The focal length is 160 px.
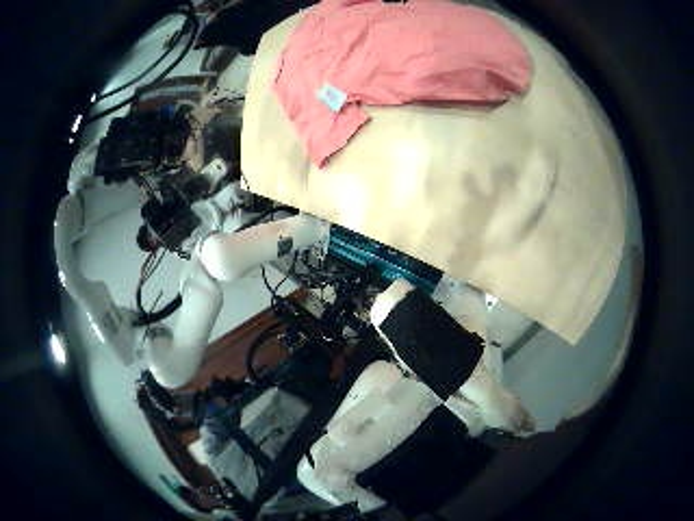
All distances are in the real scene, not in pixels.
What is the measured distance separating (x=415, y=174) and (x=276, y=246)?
330mm

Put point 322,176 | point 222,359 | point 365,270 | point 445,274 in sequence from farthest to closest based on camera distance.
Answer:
point 222,359 → point 365,270 → point 322,176 → point 445,274

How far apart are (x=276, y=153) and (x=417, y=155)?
410mm

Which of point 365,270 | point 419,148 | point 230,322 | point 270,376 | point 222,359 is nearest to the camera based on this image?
point 419,148

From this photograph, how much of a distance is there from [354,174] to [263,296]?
1717mm

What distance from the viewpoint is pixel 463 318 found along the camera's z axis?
0.209 metres

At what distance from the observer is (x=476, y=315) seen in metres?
0.202

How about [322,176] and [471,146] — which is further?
[322,176]

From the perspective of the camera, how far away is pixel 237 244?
30.2 centimetres

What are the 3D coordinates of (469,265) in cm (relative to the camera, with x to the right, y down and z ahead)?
(23.2, 1.8, 25.1)

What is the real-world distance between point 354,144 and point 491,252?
33.1 centimetres

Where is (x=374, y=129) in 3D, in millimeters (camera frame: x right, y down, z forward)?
(61, -242, 259)

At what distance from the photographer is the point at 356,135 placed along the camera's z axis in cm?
28.4

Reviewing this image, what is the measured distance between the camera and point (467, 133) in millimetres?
174

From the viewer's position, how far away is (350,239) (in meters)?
0.463

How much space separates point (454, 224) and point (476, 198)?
0.058m

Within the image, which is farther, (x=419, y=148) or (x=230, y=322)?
(x=230, y=322)

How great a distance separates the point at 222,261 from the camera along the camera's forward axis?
0.275m

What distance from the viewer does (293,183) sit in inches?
17.10

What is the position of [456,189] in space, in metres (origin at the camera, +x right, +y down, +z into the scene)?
(0.189, -0.109, 0.223)

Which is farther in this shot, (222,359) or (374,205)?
(222,359)

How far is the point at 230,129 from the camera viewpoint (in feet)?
4.881

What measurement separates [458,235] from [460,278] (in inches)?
3.37
